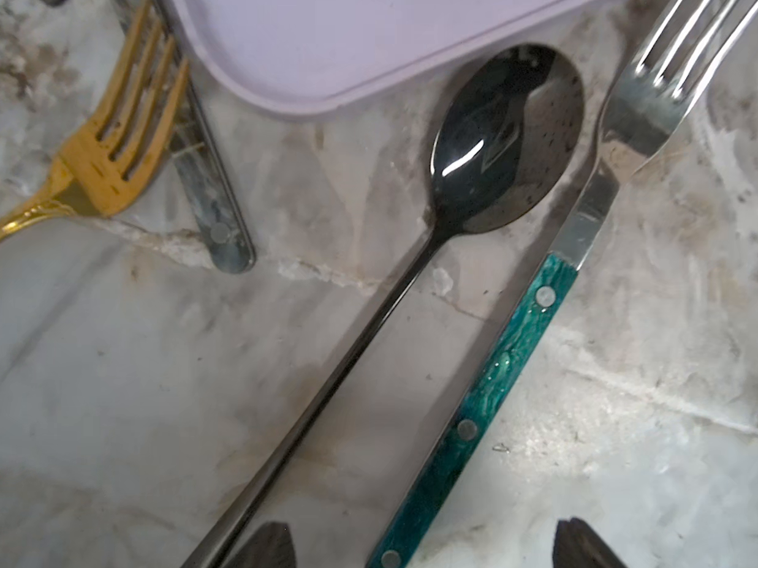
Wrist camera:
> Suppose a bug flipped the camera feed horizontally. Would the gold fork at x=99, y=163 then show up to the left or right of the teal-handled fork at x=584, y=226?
right
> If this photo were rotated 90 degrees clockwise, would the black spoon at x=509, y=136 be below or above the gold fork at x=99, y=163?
below
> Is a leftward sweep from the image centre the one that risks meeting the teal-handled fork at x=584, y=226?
no
